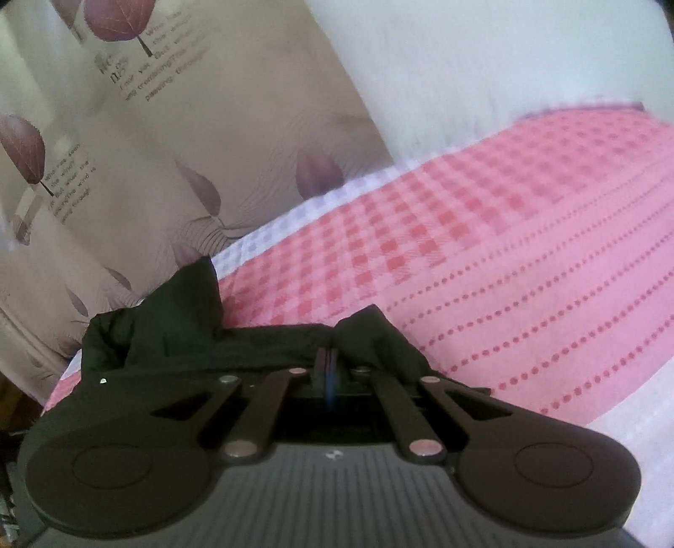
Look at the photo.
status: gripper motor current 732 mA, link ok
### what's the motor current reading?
732 mA

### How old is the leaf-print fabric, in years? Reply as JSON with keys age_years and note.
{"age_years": null, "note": "can't tell age from a photo"}

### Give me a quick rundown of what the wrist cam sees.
A dark gripper with two rounded pads fills the bottom of the frame, with some black fabric just beyond it. Behind that is a pink fabric surface with checks and rows of dots. At the back there's a beige fabric printed with leaves and text, next to a plain pale area.

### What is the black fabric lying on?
the pink patterned fabric

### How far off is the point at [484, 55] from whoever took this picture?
10.6 inches

